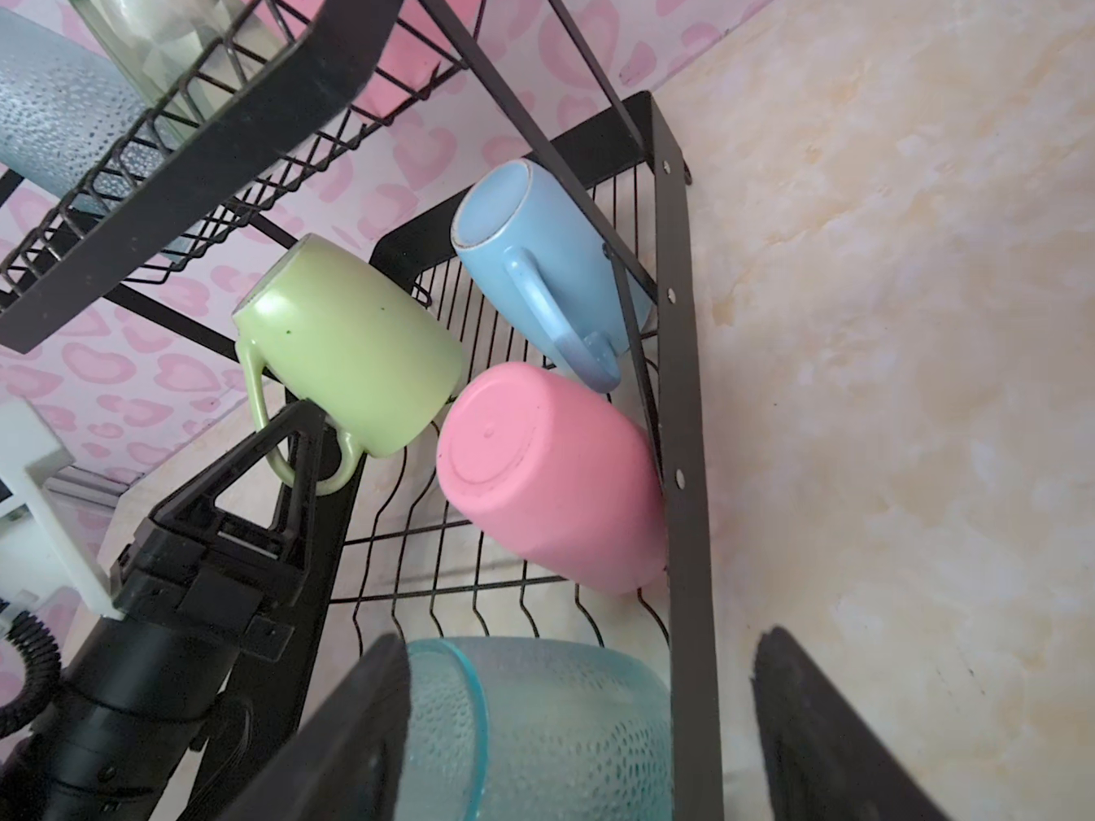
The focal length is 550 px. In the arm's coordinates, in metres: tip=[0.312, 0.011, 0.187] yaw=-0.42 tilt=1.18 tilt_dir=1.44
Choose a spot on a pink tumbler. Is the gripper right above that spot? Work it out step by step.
Pink tumbler: at (551, 477)
Spot straight below the gripper: (836, 727)
Gap right in the picture ≈ -0.053 m
Gap up in the picture ≈ 0.066 m
Picture right, in the arm's axes = (cos(yaw), sin(yaw)) = (cos(-0.42), sin(-0.42)) = (0.913, -0.408)
Picture up, in the arm's axes = (-sin(yaw), cos(yaw)) = (0.408, 0.913)
Move = gap right × picture right + gap up × picture up = -0.053 × (0.913, -0.408) + 0.066 × (0.408, 0.913) = (-0.021, 0.082) m
New position = tip + move = (0.312, 0.011) + (-0.021, 0.082) = (0.291, 0.093) m
Length of the move = √((-0.021)² + 0.082²) = 0.085 m
Lined up (within 0.02 m)? 0.085 ≥ 0.02, so no
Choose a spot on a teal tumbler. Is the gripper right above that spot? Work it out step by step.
Teal tumbler: at (543, 731)
Spot straight below the gripper: (836, 727)
Gap right in the picture ≈ -0.057 m
Gap up in the picture ≈ -0.006 m
Picture right, in the arm's axes = (cos(yaw), sin(yaw)) = (cos(-0.42), sin(-0.42)) = (0.913, -0.408)
Picture up, in the arm's axes = (-sin(yaw), cos(yaw)) = (0.408, 0.913)
Move = gap right × picture right + gap up × picture up = -0.057 × (0.913, -0.408) + (-0.006) × (0.408, 0.913) = (-0.054, 0.018) m
New position = tip + move = (0.312, 0.011) + (-0.054, 0.018) = (0.258, 0.029) m
Length of the move = √((-0.054)² + 0.018²) = 0.057 m
Lined up (within 0.02 m)? 0.057 ≥ 0.02, so no
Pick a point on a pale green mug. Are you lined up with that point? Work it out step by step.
Pale green mug: at (355, 360)
Spot straight below the gripper: (836, 727)
Gap right in the picture ≈ -0.166 m
Gap up in the picture ≈ 0.145 m
Picture right, in the arm's axes = (cos(yaw), sin(yaw)) = (cos(-0.42), sin(-0.42)) = (0.913, -0.408)
Picture up, in the arm's axes = (-sin(yaw), cos(yaw)) = (0.408, 0.913)
Move = gap right × picture right + gap up × picture up = -0.166 × (0.913, -0.408) + 0.145 × (0.408, 0.913) = (-0.092, 0.200) m
New position = tip + move = (0.312, 0.011) + (-0.092, 0.200) = (0.220, 0.211) m
Length of the move = √((-0.092)² + 0.200²) = 0.220 m
Lined up (within 0.02 m)? 0.220 ≥ 0.02, so no
